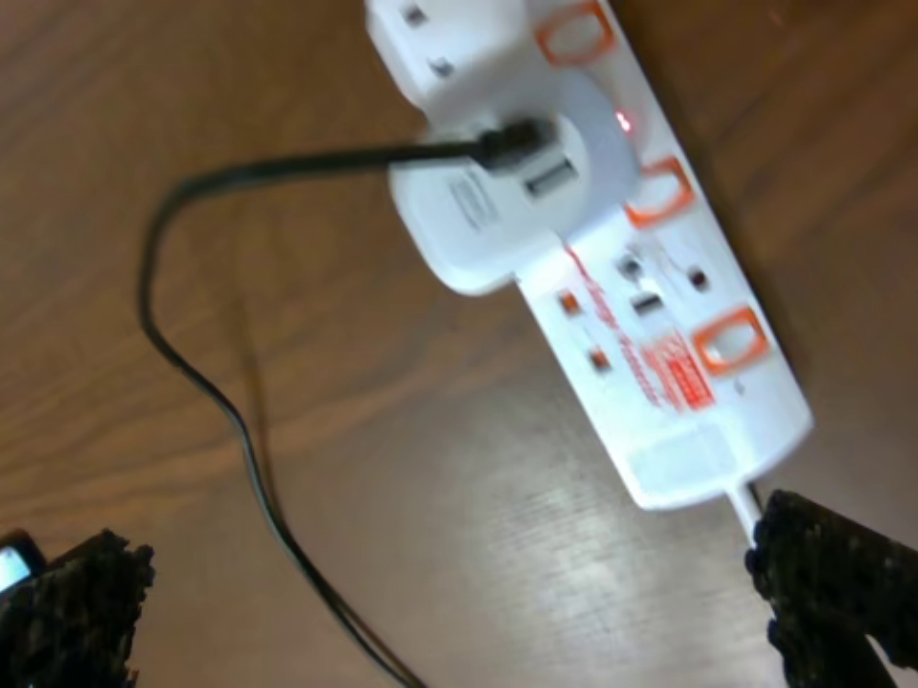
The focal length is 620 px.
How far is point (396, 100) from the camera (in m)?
0.237
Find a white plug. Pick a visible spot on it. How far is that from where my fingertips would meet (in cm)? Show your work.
Where the fingertips would meet: pixel (419, 568), depth ≈ 9.5 cm
White plug: pixel (488, 218), depth ≈ 17.9 cm
Forward = object depth − fingertip depth = 17.9 − 9.5 = 8.4 cm
Right of the fingertips ≈ 2.0 cm
Down from the fingertips ≈ -7.0 cm
Straight-line distance = √(forward² + right² + down²) = √(8.4² + 2.0² + (-7.0)²) = 11.1 cm
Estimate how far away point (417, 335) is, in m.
0.260
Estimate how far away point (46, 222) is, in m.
0.306
